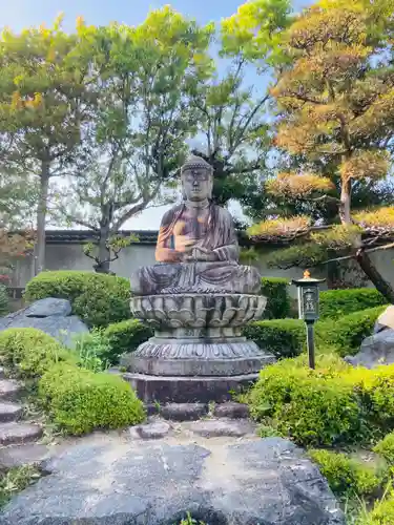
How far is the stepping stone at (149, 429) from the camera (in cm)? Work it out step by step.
Endpoints: (130, 434), (170, 427)
True span ≈ 33.5 cm
Span in the image = √((170 - 130)² + (434 - 427)²) = 41 px
Focal length ≈ 450 px
Distance from the camera = focal length · true span / span in the image = 450 · 33.5 / 41 = 367.7 cm
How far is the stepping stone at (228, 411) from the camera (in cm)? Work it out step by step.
Endpoints: (213, 410), (249, 412)
True span ≈ 32.3 cm
Span in the image = √((249 - 213)² + (412 - 410)²) = 36 px
Distance from the camera = focal length · true span / span in the image = 450 · 32.3 / 36 = 403.7 cm
